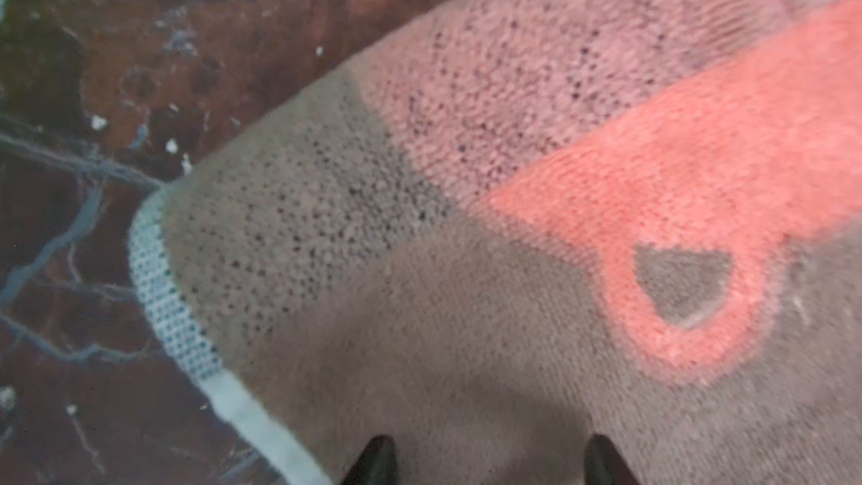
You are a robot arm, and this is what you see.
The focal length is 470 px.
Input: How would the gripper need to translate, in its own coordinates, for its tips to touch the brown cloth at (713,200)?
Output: 48 mm right, then 43 mm up, then 26 mm forward.
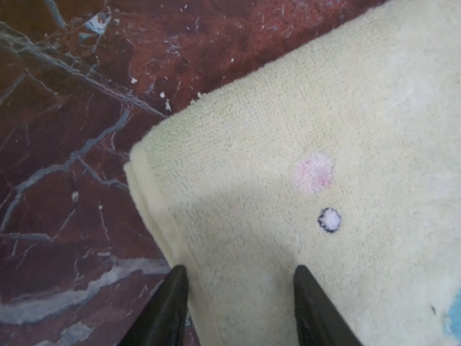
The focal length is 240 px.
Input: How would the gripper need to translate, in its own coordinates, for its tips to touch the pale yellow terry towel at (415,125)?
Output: 71 mm right, then 50 mm up, then 27 mm forward.
